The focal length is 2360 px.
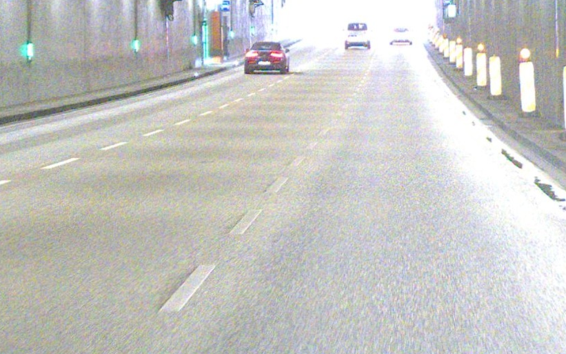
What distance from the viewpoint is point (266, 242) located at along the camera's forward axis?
19.4 metres

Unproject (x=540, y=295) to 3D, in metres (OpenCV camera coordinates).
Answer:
(1.69, 0.78, 15.51)

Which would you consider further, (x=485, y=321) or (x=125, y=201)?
(x=125, y=201)

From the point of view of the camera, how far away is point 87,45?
68.1 meters

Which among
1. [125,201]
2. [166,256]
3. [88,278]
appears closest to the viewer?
[88,278]

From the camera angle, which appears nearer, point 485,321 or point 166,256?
point 485,321

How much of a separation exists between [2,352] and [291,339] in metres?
1.64

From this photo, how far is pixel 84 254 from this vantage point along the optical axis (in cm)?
1785

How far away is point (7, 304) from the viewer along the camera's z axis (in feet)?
47.3

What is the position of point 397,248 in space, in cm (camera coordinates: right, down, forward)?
(91, 56, 1883)

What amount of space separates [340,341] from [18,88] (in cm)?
4397

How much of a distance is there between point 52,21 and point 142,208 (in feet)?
127

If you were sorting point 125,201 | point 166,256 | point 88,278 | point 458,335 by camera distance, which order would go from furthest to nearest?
point 125,201
point 166,256
point 88,278
point 458,335

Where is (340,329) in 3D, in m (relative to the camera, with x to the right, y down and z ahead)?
(0.32, 0.85, 13.34)

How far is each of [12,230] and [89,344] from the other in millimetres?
7595

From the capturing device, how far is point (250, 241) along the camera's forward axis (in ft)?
63.5

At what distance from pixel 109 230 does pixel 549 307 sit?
20.9 feet

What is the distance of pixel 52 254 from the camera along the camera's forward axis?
17948 mm

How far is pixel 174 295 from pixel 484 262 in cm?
362

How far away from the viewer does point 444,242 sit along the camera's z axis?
64.6 ft

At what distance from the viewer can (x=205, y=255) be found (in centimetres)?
1800

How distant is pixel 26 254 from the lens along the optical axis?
17.8m
